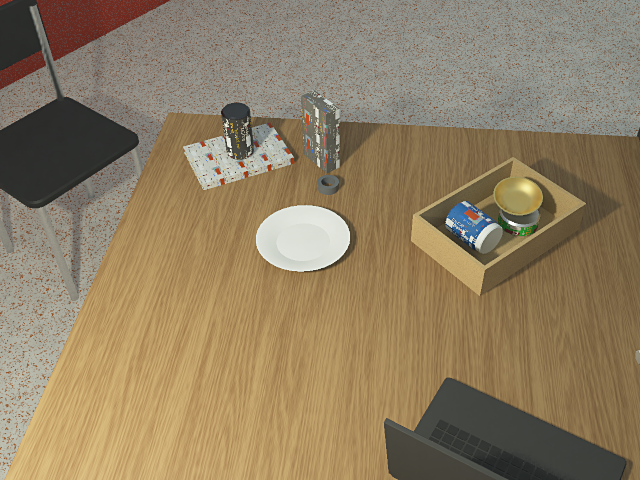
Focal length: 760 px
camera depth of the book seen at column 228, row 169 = 1.76 m
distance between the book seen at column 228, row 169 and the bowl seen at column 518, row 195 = 0.66 m
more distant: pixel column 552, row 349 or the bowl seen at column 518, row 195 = the bowl seen at column 518, row 195
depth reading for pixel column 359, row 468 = 1.24 m
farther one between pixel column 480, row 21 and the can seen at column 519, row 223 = pixel column 480, row 21
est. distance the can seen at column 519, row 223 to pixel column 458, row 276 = 0.19 m
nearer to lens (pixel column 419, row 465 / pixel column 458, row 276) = pixel column 419, row 465
